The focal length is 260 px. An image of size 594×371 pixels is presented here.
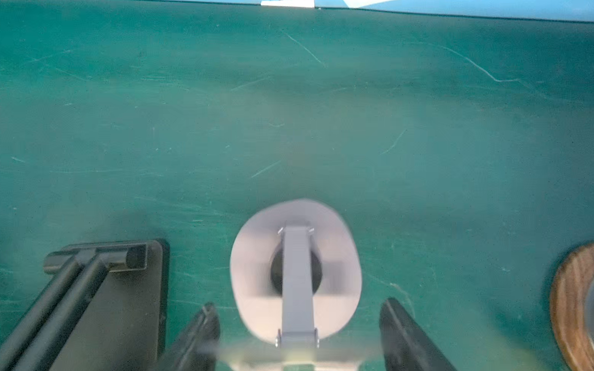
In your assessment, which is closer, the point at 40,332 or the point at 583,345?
the point at 40,332

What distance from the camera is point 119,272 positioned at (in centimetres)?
16.5

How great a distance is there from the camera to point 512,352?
16.2cm

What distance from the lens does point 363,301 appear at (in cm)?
16.8

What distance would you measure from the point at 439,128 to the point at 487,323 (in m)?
0.123

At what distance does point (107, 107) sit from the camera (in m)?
0.194

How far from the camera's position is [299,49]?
0.657ft

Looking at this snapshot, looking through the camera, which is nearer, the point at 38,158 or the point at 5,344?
the point at 5,344

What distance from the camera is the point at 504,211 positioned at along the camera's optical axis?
0.176 metres

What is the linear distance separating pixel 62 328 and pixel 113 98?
0.494ft

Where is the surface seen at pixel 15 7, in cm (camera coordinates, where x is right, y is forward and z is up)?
(-24.7, 21.2, 14.6)

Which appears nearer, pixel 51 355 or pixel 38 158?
pixel 51 355

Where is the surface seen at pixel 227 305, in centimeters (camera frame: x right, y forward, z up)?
(-4.5, 16.9, -7.2)

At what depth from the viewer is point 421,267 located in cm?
17.1

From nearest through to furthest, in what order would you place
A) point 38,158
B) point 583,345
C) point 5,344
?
point 5,344
point 583,345
point 38,158

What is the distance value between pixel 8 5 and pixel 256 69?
0.230 meters

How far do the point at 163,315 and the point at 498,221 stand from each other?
227 millimetres

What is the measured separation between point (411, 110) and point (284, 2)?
13.5cm

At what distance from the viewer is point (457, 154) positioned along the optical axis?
0.601 feet

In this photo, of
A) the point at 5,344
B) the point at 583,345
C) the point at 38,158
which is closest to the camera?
the point at 5,344

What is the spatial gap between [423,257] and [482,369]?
0.067m

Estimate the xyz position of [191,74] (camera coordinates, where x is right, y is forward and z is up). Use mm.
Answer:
(-84, 198, 83)

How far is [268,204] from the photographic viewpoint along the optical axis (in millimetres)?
179
